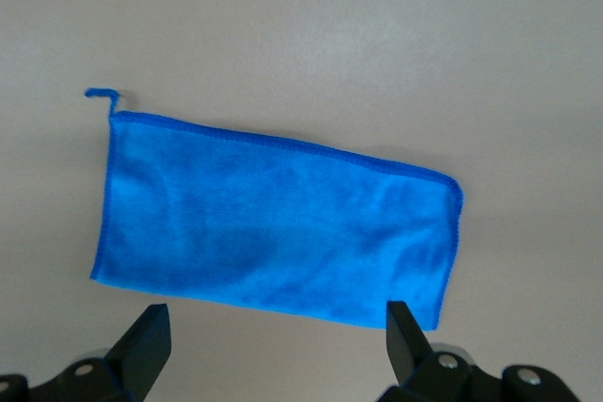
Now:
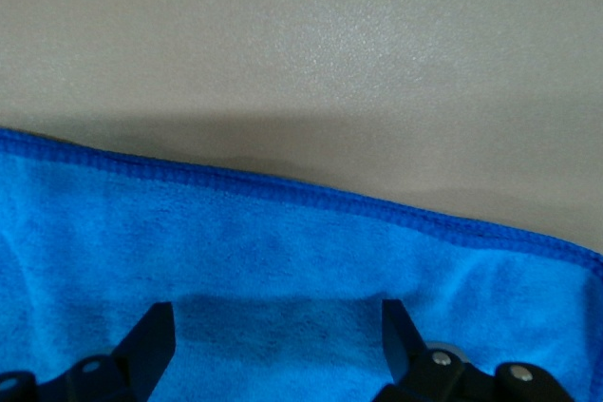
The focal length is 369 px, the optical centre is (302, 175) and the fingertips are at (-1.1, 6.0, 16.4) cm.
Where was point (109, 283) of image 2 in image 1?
[207, 193]
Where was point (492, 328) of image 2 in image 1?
[399, 216]
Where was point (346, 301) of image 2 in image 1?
[326, 201]
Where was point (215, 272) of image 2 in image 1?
[260, 187]
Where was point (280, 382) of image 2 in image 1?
[292, 247]
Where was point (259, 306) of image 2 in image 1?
[282, 204]
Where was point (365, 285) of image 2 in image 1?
[335, 193]
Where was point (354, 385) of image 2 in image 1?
[331, 248]
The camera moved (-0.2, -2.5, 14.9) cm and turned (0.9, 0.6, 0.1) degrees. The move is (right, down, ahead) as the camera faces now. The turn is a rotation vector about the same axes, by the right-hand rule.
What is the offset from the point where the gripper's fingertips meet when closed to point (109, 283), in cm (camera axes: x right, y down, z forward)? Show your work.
In image 1: (207, 193)
Lens distortion: small
Without the rotation = (207, 193) rotated by (-0.9, -0.6, -0.1) degrees = (203, 199)
Parallax in x = 203 - 109 = 94 px
Pixels from centre = 203 - 302 = -99 px
Depth = (focal length * move right - pixels from centre * move ahead) / parallax = (369 * (-0.2) - (-99) * 14.9) / 94 = (-73.8 - (-1475.1)) / 94 = 1401.3 / 94 = 14.9 cm
Right of the camera = (x - centre x) * depth / focal length = (109 - 302) * 14.9 / 369 = -7.8 cm
Down from the camera = (y - centre y) * depth / focal length = (283 - 175) * 14.9 / 369 = 4.4 cm
Offset = (right, down, depth) - fingertips = (-7.8, 4.4, 14.9) - (-1.1, 6.0, 16.4) = (-6.7, -1.6, -1.5) cm
Would closing now pinch that exact spot? no
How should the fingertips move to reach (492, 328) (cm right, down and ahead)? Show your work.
In image 1: (399, 216)
Lens distortion: small
Without the rotation = (399, 216) rotated by (-0.9, -0.6, -0.1) degrees = (395, 222)
Parallax in y = 222 - 328 = -106 px
Pixels from centre = 222 - 175 = 47 px
Depth = (focal length * move down - pixels from centre * move ahead) / parallax = (369 * (-2.5) - 47 * 14.9) / (-106) = (-922.5 - 700.3) / (-106) = -1622.8 / (-106) = 15.3 cm
Right of the camera = (x - centre x) * depth / focal length = (492 - 302) * 15.3 / 369 = 7.9 cm
Down from the camera = (y - centre y) * depth / focal length = (328 - 175) * 15.3 / 369 = 6.3 cm
Offset = (right, down, depth) - fingertips = (7.9, 6.3, 15.3) - (-1.1, 6.0, 16.4) = (9.0, 0.3, -1.1) cm
Would closing now pinch that exact spot? no
